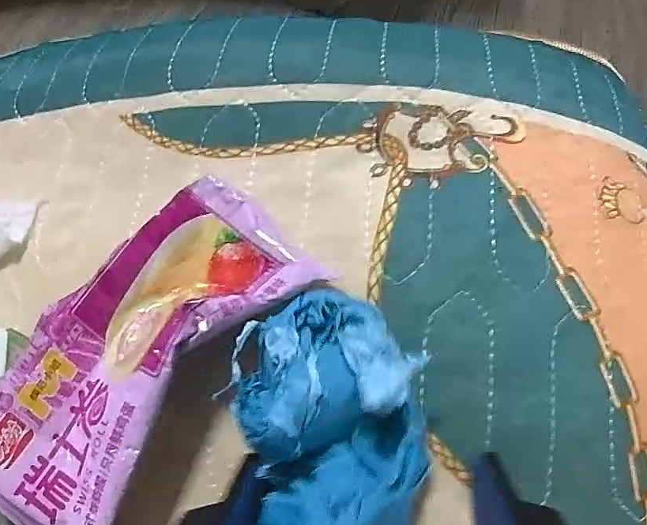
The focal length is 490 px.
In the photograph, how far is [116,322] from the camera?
123 millimetres

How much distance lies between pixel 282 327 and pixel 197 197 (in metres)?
0.048

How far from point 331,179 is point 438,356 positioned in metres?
0.062

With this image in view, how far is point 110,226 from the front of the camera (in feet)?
0.490

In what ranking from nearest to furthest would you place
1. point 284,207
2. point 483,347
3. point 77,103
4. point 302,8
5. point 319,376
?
point 319,376 → point 483,347 → point 284,207 → point 77,103 → point 302,8

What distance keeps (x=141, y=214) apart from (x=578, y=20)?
66.6 centimetres

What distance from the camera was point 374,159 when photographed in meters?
0.150

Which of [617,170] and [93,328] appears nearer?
[93,328]

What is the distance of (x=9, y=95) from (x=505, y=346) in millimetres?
220

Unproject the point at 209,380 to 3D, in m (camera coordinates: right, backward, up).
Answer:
(-0.031, -0.127, -0.031)

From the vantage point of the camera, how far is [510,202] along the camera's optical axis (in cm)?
14.2

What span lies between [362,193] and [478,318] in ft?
0.165

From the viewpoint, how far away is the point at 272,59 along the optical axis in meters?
0.165

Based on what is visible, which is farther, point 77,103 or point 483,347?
point 77,103

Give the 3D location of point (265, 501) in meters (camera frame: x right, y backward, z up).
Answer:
(-0.014, -0.100, -0.053)

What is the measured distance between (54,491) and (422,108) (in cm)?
15.6

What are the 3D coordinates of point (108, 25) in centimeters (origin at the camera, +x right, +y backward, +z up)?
(-29.1, -55.6, 33.0)

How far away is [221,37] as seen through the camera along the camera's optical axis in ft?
0.562

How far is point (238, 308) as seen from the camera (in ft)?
0.383

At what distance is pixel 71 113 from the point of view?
16.7 cm

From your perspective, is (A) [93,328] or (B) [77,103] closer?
(A) [93,328]

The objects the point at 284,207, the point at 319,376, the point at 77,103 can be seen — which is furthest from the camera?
the point at 77,103

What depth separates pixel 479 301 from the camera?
0.130 metres
